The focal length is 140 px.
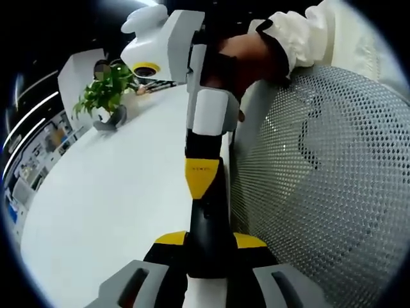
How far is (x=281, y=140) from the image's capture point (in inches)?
5.32

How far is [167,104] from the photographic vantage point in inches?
22.89

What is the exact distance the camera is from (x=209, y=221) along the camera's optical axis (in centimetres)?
10.3

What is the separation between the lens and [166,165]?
217 mm

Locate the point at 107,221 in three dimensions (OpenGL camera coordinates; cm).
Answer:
(-15.2, -8.2, -14.0)

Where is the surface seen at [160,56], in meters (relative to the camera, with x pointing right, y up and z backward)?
(-0.042, 0.089, -0.079)

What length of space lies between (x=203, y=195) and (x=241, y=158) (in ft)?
0.357

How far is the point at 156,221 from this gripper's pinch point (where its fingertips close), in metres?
0.067

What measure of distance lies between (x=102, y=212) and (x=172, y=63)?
223mm

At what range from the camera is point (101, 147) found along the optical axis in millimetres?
354

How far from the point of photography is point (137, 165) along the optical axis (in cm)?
23.0

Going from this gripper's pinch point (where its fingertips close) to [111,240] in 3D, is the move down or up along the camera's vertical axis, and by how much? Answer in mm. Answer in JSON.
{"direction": "down", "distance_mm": 46}

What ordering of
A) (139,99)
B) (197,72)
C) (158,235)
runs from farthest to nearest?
1. (139,99)
2. (158,235)
3. (197,72)

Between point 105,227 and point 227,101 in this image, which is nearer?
point 227,101

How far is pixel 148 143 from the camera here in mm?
293

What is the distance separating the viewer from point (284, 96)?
0.132 meters

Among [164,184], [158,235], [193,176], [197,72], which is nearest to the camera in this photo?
[197,72]

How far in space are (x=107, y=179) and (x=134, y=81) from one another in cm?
55.2

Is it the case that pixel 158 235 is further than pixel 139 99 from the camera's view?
No

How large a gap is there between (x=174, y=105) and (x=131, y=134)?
0.822ft

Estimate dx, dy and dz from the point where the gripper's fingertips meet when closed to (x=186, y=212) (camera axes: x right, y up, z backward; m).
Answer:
(-0.026, -0.004, -0.022)

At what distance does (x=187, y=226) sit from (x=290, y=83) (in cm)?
20.1

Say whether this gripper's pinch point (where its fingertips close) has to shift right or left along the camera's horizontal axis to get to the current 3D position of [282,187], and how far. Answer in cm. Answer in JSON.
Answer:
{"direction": "right", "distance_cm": 7.3}

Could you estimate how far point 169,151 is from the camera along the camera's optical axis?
24.8 centimetres

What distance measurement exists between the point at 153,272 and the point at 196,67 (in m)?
0.122

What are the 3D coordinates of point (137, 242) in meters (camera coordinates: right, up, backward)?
(-0.085, -0.088, -0.119)

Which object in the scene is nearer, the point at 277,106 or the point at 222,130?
the point at 222,130
